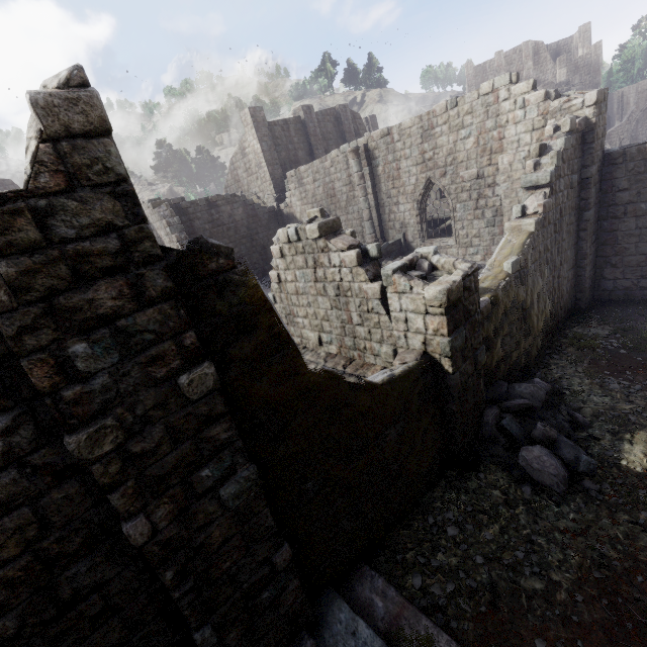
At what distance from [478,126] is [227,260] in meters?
13.9

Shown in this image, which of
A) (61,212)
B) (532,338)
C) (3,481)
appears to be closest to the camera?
(61,212)

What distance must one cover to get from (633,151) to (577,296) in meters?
5.15

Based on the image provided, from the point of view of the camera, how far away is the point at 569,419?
26.0 ft

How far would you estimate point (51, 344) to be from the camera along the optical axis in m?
2.61

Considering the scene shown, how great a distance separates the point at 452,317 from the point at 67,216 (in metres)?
5.88

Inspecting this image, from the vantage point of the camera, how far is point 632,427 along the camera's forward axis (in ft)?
24.3

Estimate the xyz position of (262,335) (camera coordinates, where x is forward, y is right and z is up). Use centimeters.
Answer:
(412, -78, -15)

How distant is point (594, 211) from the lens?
11805mm

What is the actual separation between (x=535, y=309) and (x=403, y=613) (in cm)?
879

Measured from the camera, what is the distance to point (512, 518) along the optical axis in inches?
243

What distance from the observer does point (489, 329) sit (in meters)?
8.07

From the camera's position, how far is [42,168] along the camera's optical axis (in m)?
2.47

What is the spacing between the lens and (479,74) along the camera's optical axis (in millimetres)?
60312

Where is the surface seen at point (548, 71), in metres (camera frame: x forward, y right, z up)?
(57.38, 39.89, 44.73)

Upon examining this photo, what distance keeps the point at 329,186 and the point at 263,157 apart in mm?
7302

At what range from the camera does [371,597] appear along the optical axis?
5.40 metres

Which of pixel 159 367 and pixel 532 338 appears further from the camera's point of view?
pixel 532 338

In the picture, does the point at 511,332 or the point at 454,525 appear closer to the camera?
the point at 454,525

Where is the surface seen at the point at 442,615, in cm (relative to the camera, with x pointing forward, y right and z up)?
(504, 185, -454)

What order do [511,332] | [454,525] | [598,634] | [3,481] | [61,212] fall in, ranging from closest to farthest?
[61,212] → [3,481] → [598,634] → [454,525] → [511,332]

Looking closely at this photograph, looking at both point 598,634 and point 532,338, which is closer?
point 598,634

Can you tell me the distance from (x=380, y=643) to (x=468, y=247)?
14.9 m
